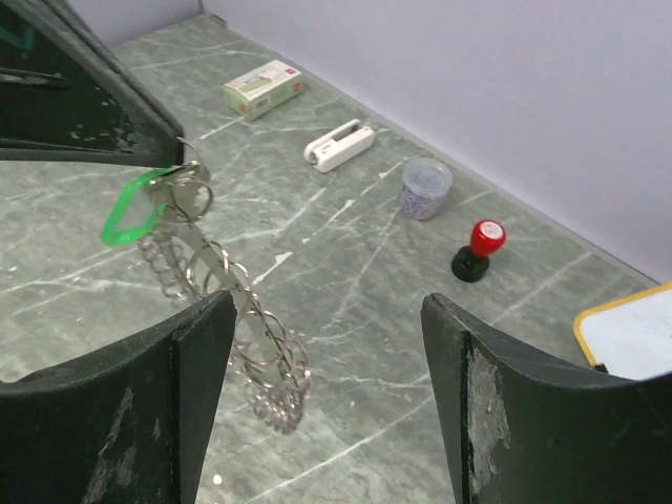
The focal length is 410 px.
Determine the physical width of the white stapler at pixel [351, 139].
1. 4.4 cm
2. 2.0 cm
1. 4.4 cm
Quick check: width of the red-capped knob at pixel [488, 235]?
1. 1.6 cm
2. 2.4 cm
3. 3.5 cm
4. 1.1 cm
3. 3.5 cm
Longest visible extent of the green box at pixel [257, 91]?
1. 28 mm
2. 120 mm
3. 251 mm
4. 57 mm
2. 120 mm
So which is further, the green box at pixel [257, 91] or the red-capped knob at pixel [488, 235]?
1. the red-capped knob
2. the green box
2. the green box
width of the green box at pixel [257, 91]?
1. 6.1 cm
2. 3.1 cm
1. 6.1 cm
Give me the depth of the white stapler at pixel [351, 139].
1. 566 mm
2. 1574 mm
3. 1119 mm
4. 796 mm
1. 566 mm
